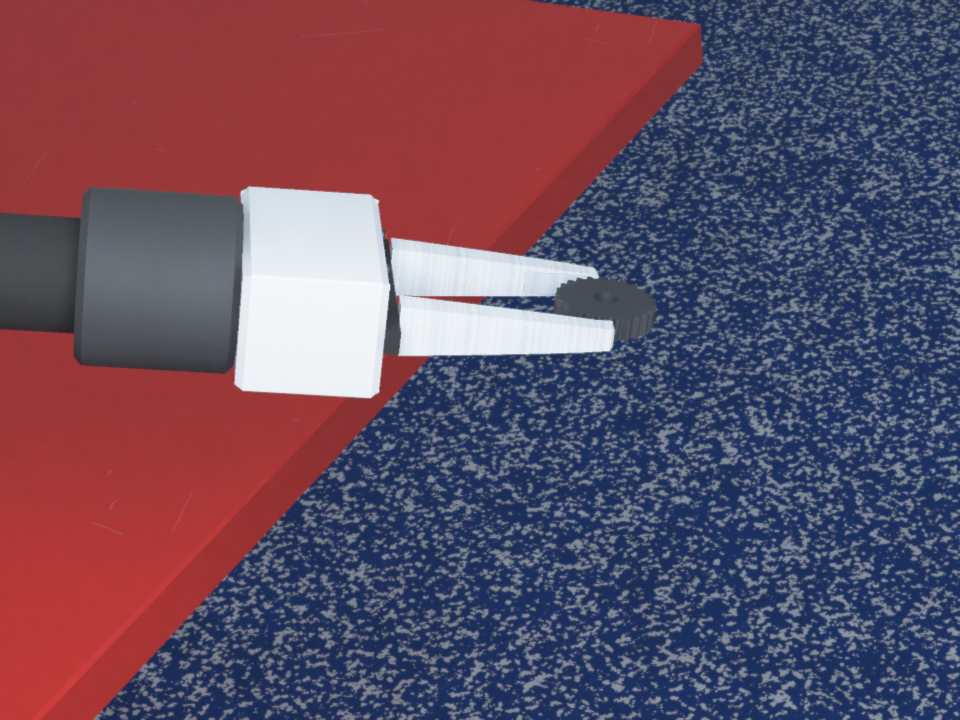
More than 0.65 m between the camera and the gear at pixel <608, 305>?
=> yes
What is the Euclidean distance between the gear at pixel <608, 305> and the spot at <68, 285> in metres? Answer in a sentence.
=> Measured in 3D, the distance from the gear at pixel <608, 305> to the spot at <68, 285> is 0.21 m.
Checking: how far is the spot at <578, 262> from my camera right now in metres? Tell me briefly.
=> The spot at <578, 262> sits 2.99 m from the camera.
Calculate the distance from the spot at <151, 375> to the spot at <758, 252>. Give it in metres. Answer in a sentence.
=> The actual distance between the spot at <151, 375> and the spot at <758, 252> is close to 1.61 m.
